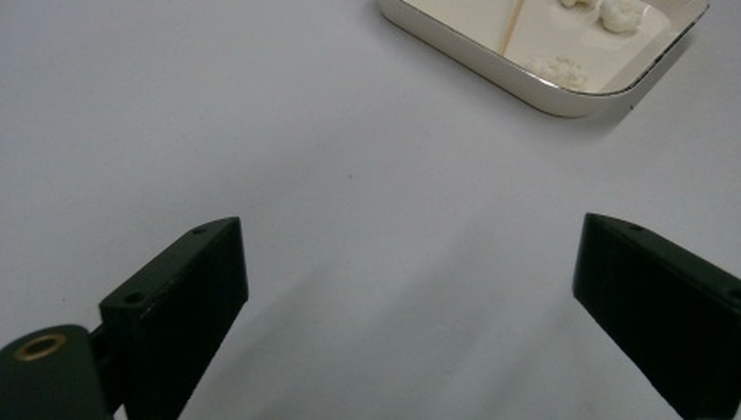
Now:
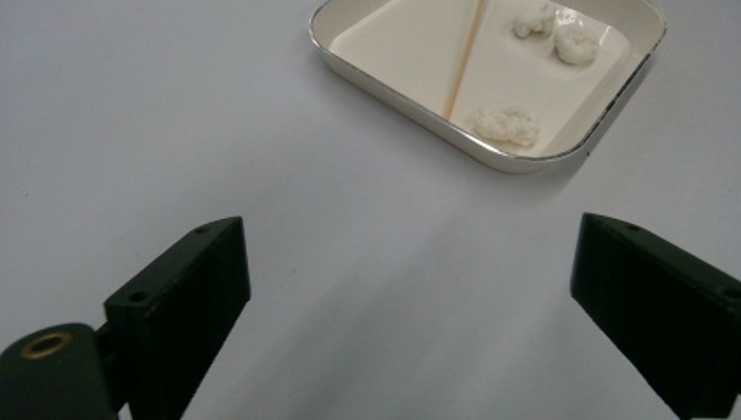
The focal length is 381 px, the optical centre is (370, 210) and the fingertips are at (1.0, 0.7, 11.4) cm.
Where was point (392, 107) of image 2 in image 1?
[446, 50]
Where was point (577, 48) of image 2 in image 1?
[623, 16]
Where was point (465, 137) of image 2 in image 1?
[521, 72]
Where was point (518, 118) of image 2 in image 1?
[568, 65]
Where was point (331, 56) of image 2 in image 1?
[390, 1]
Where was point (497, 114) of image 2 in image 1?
[549, 60]
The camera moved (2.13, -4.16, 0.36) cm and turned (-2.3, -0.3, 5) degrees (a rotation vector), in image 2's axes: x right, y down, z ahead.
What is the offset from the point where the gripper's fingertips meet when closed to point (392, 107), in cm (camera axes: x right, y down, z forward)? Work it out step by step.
Match in image 1: (446, 50)
Lens distortion: small
With the camera's turn undone = (446, 50) rotated by (2.3, 0.3, -5) degrees = (434, 25)
Parallax in y = 25 - 107 = -82 px
Pixels from centre = 25 - 210 = -185 px
Depth = (focal length × move down - pixels from centre × move ahead) / parallax = (381 × (-4.16) - (-185) × 0.36) / (-82) = (-1584.96 - (-66.6)) / (-82) = -1518.36 / (-82) = 18.5 cm
Right of the camera = (x - centre x) × depth / focal length = (392 - 370) × 18.5 / 381 = 1.1 cm
Down from the camera = (y - centre y) × depth / focal length = (107 - 210) × 18.5 / 381 = -5.0 cm
Offset = (right, down, depth) - fingertips = (1.1, -5.0, 18.5) - (1.0, 0.7, 11.4) = (0.1, -5.7, 7.1) cm
Between the fingers? no
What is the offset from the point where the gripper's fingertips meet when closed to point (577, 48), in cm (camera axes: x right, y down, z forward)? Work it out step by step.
Match in image 1: (623, 16)
Lens distortion: small
With the camera's turn undone = (623, 16) rotated by (2.3, 0.3, -5) degrees = (613, -27)
Parallax in y = -27 - 48 = -75 px
Pixels from centre = -27 - 210 = -237 px
Depth = (focal length × move down - pixels from centre × move ahead) / parallax = (381 × (-4.16) - (-237) × 0.36) / (-75) = (-1584.96 - (-85.32)) / (-75) = -1499.64 / (-75) = 20.0 cm
Right of the camera ≈ 11.0 cm
Down from the camera ≈ -8.6 cm
Offset = (right, down, depth) - fingertips = (11.0, -8.6, 20.0) - (1.0, 0.7, 11.4) = (10.0, -9.3, 8.6) cm
Between the fingers? no
